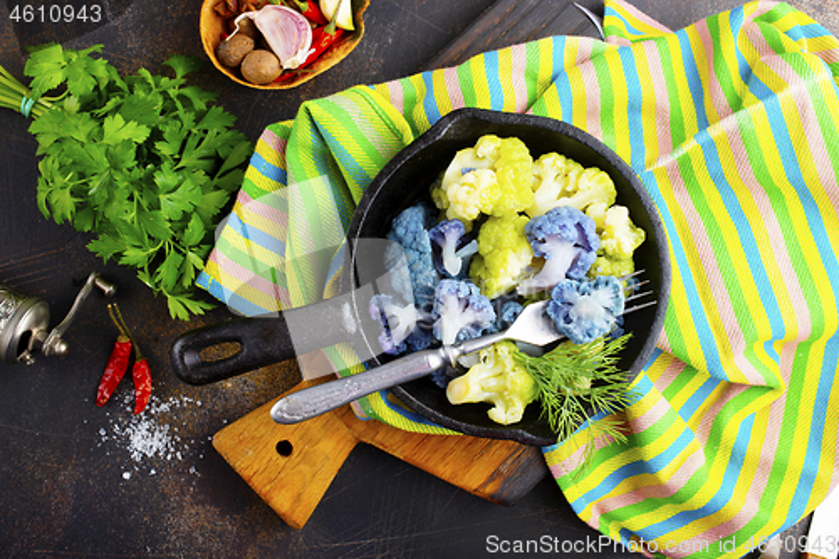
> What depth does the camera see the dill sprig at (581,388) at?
31.0 centimetres.
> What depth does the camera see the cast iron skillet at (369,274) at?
32.4 centimetres.
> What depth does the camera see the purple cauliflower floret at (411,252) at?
31.0 centimetres.
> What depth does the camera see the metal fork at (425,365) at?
28.7 centimetres.
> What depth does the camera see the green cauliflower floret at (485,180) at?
30.1 centimetres.
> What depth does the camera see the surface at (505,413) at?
31.5 centimetres.
